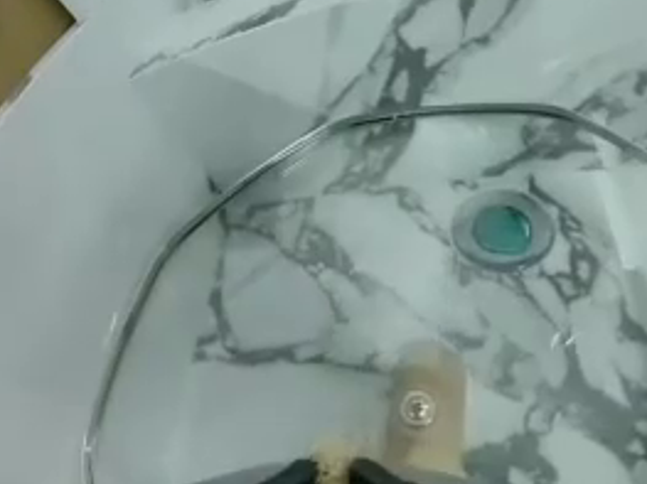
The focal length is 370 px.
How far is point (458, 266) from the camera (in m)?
0.21
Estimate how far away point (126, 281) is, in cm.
19.0
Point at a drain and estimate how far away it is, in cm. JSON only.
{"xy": [503, 229], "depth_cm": 20.9}
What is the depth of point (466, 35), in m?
0.15
